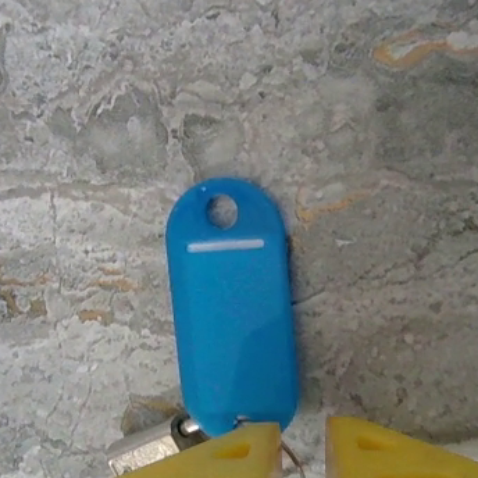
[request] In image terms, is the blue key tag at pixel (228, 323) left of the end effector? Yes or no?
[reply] yes
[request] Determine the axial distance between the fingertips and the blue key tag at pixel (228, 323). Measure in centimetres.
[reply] I'd say 1.2 cm.
